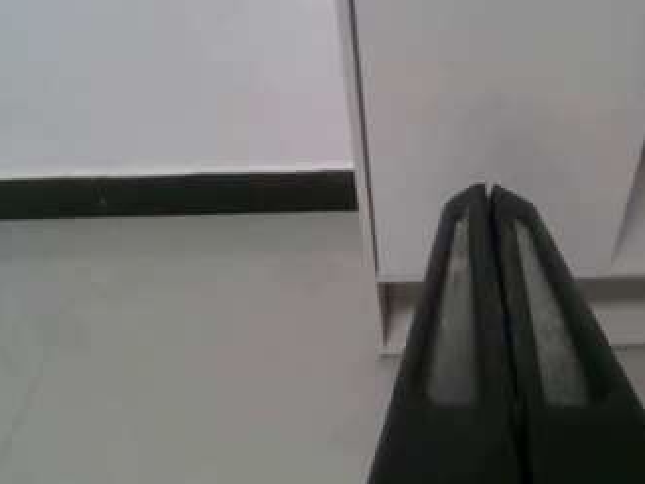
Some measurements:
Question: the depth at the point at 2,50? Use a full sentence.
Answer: In camera coordinates, the point at 2,50 has a depth of 0.963 metres.

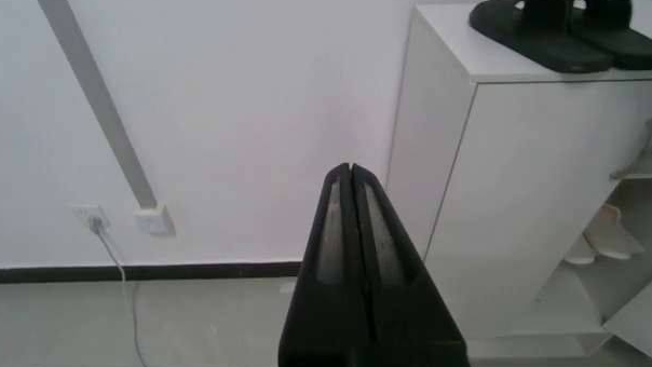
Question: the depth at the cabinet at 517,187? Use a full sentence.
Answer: In camera coordinates, the cabinet at 517,187 has a depth of 0.554 metres.

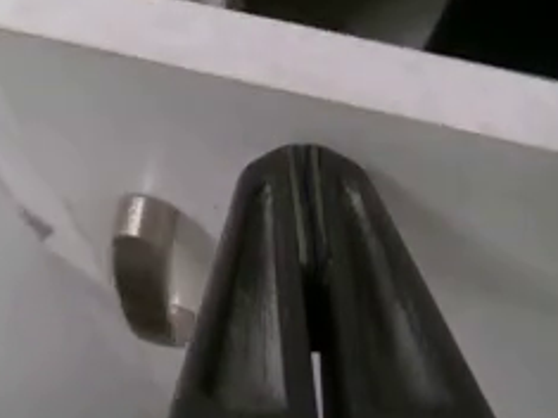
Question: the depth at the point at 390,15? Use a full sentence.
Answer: In camera coordinates, the point at 390,15 has a depth of 0.412 metres.

